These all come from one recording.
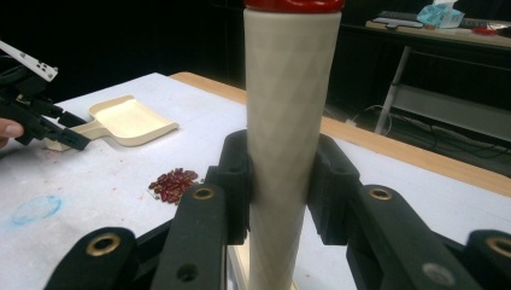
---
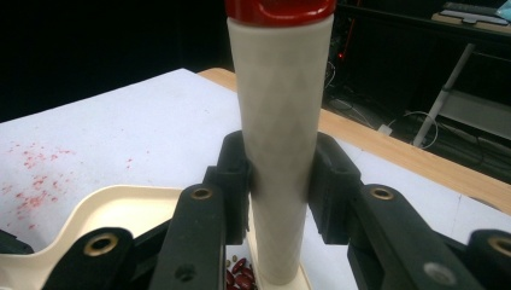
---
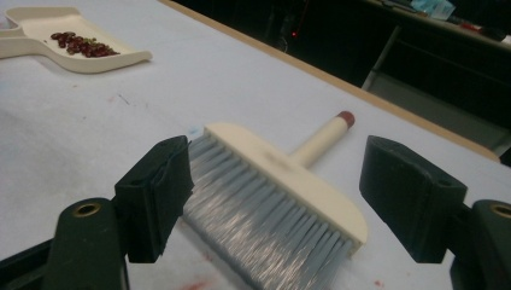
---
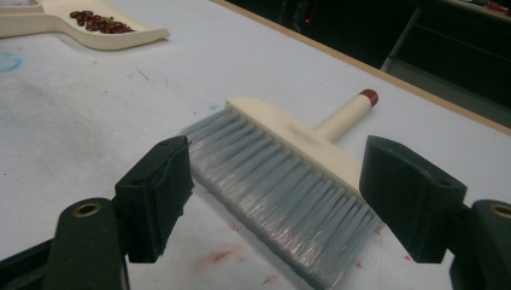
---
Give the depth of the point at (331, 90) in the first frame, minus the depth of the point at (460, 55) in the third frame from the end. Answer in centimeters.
71.6
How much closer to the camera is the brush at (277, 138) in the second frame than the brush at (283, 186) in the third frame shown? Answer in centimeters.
12.8
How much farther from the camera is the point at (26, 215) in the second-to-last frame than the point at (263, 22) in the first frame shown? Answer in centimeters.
10.0
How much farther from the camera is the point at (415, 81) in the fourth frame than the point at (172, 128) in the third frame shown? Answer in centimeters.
123.0
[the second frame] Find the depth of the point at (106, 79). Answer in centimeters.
104.1
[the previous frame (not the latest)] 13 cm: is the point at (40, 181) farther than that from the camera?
yes
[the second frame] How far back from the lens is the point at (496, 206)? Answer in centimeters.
31.8
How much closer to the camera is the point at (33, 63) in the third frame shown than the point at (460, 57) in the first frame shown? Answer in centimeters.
99.9
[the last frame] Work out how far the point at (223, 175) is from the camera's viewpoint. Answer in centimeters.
18.1
